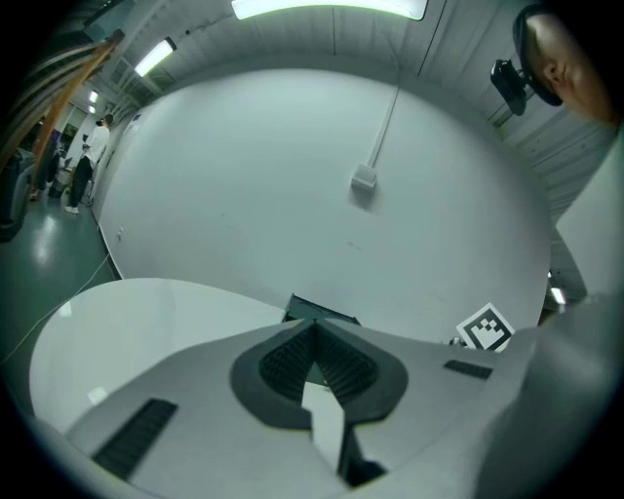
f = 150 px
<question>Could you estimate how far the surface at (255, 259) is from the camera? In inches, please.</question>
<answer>Estimated at 22.4 inches.</answer>
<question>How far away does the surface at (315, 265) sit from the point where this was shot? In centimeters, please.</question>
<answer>Its depth is about 54.6 centimeters.</answer>
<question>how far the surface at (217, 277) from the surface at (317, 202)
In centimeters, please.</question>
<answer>About 53.6 centimeters.</answer>
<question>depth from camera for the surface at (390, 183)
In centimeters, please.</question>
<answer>Depth: 54.3 centimeters.</answer>
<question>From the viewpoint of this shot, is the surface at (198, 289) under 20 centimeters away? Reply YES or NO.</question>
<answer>NO</answer>
